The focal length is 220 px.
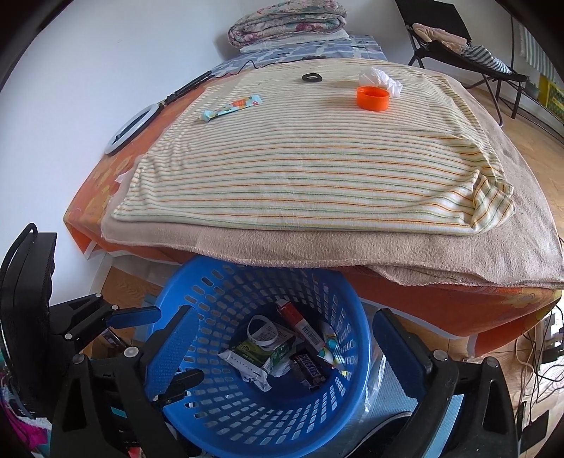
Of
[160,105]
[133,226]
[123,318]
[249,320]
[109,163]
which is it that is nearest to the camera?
[123,318]

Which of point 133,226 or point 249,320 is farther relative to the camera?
point 249,320

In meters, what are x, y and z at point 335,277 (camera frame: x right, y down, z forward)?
(0.049, 0.031, 0.197)

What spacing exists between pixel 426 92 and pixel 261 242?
1.221 ft

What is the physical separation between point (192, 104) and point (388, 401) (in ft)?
2.487

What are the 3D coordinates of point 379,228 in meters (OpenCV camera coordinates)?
(0.068, -0.012, 0.145)

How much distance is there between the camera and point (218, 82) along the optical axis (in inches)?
18.37

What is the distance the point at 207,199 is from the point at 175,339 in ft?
0.522

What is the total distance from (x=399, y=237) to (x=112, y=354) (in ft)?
2.302

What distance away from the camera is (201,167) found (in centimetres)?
24.3

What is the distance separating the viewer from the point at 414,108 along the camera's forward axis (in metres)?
0.221

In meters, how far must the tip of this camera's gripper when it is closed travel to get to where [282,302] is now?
0.225

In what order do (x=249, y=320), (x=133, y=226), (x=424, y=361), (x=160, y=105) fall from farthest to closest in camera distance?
(x=160, y=105)
(x=249, y=320)
(x=133, y=226)
(x=424, y=361)

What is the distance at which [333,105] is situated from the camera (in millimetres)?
248

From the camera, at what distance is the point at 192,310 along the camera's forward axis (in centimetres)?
9.9

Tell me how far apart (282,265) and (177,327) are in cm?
9.4

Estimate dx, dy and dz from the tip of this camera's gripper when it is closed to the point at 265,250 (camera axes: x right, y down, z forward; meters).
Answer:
(-0.015, -0.032, 0.040)

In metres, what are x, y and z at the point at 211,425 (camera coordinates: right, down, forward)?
(-0.083, 0.208, 0.175)

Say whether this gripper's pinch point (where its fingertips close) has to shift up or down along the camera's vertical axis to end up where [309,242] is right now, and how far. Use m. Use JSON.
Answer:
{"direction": "up", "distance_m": 0.039}

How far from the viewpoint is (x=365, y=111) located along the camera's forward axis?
228 millimetres

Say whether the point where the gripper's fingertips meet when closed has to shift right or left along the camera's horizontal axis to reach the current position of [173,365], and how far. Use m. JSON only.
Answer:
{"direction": "left", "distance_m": 0.049}

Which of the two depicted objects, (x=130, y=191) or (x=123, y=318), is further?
(x=130, y=191)

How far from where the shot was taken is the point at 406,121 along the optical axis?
20.5 cm

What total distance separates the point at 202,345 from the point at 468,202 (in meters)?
0.385

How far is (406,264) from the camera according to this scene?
0.131 m

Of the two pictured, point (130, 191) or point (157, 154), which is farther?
point (157, 154)

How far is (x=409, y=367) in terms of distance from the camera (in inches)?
2.57
